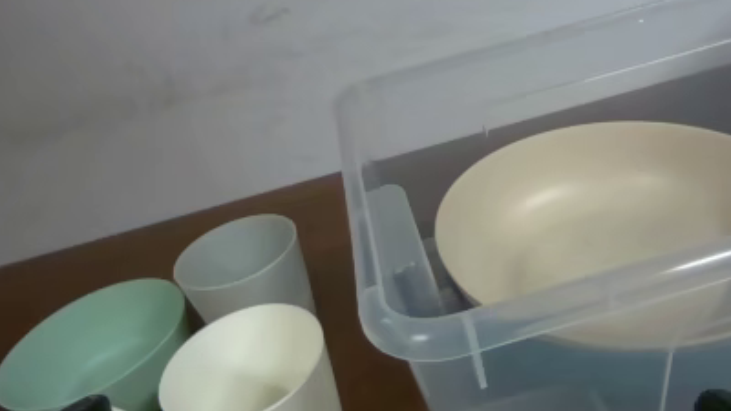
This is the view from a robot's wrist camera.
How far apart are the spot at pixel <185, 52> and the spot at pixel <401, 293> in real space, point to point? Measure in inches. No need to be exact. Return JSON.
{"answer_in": 18}

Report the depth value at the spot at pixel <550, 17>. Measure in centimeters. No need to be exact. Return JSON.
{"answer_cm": 59}

